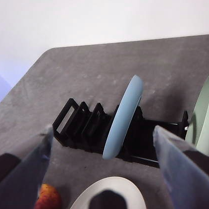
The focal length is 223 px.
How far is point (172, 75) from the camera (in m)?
0.665
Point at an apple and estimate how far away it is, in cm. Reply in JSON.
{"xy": [47, 197], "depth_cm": 47.9}
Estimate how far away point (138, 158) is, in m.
0.505
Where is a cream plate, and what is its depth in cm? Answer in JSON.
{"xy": [130, 187], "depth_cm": 46.0}
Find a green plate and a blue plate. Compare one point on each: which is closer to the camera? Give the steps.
Green plate: at (207, 112), depth ~ 32.4 cm
Blue plate: at (123, 115), depth ~ 40.1 cm
Depths: 32.4 < 40.1
Answer: green plate
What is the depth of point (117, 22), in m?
0.849
